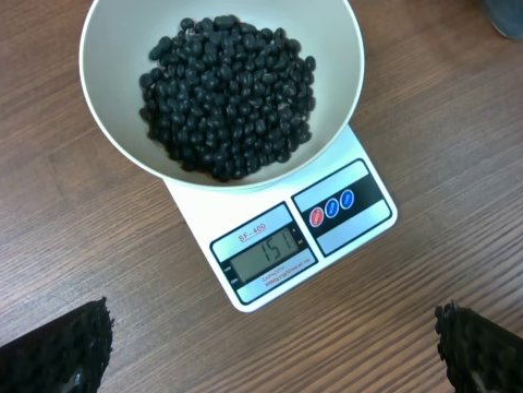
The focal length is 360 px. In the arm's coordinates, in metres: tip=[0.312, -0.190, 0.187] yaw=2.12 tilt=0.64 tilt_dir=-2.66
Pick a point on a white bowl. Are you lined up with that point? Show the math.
White bowl: at (125, 26)
Spot straight below the gripper: (269, 284)
Offset right in the image ~ -0.100 m
Offset up in the image ~ 0.169 m
Image right, in the arm's axes = (cos(yaw), sin(yaw)) = (cos(2.12), sin(2.12)) = (-0.522, 0.853)
Image up, in the arm's axes = (-sin(yaw), cos(yaw)) = (-0.853, -0.522)
Move = offset right * image right + offset up * image up = -0.100 * (-0.522, 0.853) + 0.169 * (-0.853, -0.522) = (-0.092, -0.174) m
New position = tip + move = (0.312, -0.190) + (-0.092, -0.174) = (0.220, -0.364) m
Distance to move = sqrt((-0.092)**2 + (-0.174)**2) = 0.197 m
Lined up (within 0.02 m)? 0.197 >= 0.02, so no
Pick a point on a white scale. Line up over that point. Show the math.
White scale: at (274, 233)
Spot straight below the gripper: (269, 284)
Offset right in the image ~ 0.003 m
Offset up in the image ~ 0.039 m
Image right, in the arm's axes = (cos(yaw), sin(yaw)) = (cos(2.12), sin(2.12)) = (-0.522, 0.853)
Image up, in the arm's axes = (-sin(yaw), cos(yaw)) = (-0.853, -0.522)
Move = offset right * image right + offset up * image up = 0.003 * (-0.522, 0.853) + 0.039 * (-0.853, -0.522) = (-0.035, -0.018) m
New position = tip + move = (0.312, -0.190) + (-0.035, -0.018) = (0.277, -0.208) m
Distance to move = sqrt((-0.035)**2 + (-0.018)**2) = 0.039 m
Lined up before the move (within 0.02 m)? 0.039 >= 0.02, so no
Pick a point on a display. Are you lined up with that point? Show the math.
Display: at (262, 257)
Spot straight below the gripper: (269, 284)
Offset right in the image ~ -0.006 m
Offset up in the image ~ 0.021 m
Image right, in the arm's axes = (cos(yaw), sin(yaw)) = (cos(2.12), sin(2.12)) = (-0.522, 0.853)
Image up, in the arm's axes = (-sin(yaw), cos(yaw)) = (-0.853, -0.522)
Move = offset right * image right + offset up * image up = -0.006 * (-0.522, 0.853) + 0.021 * (-0.853, -0.522) = (-0.015, -0.016) m
New position = tip + move = (0.312, -0.190) + (-0.015, -0.016) = (0.297, -0.206) m
Distance to move = sqrt((-0.015)**2 + (-0.016)**2) = 0.022 m
Lined up (within 0.02 m)? 0.022 >= 0.02, so no
